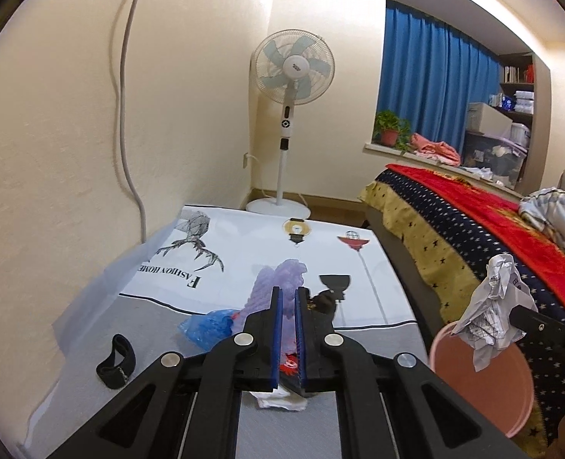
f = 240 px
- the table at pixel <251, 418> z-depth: 18.1 centimetres
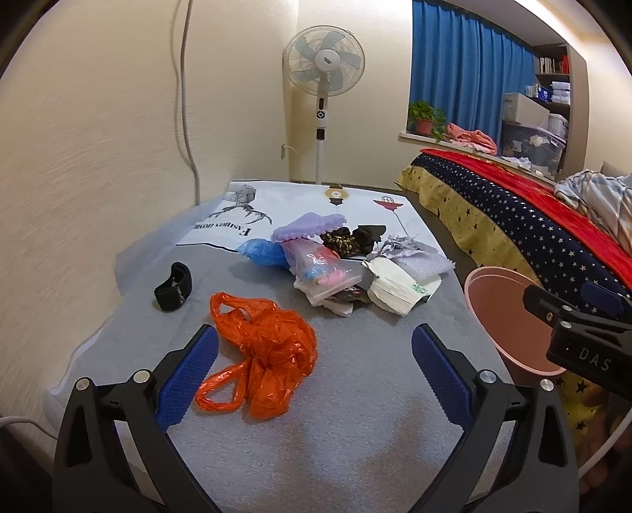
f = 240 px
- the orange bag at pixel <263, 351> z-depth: 18.0 centimetres
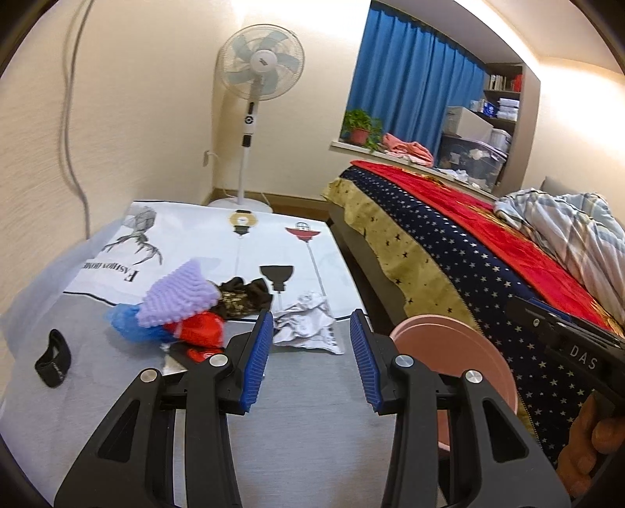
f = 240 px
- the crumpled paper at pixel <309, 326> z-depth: 27.3 centimetres
